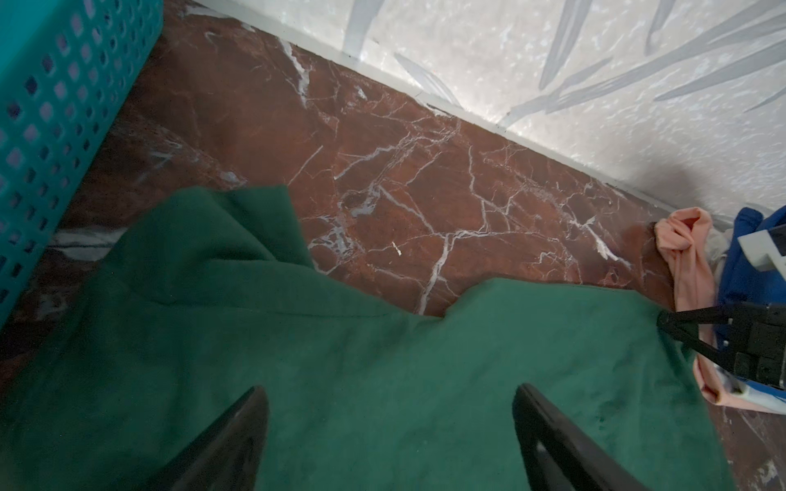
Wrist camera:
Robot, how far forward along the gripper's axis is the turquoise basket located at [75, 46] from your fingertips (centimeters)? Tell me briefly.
Approximately 8 centimetres.
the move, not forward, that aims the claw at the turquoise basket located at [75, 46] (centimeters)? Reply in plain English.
Needs 14 centimetres left and 11 centimetres up to point at the turquoise basket located at [75, 46].
